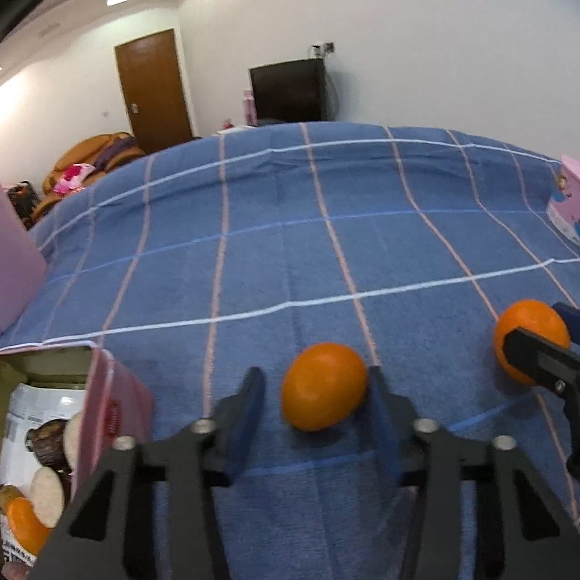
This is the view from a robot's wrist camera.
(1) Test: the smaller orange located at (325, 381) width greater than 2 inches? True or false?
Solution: False
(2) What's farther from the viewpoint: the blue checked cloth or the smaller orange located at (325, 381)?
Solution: blue checked cloth
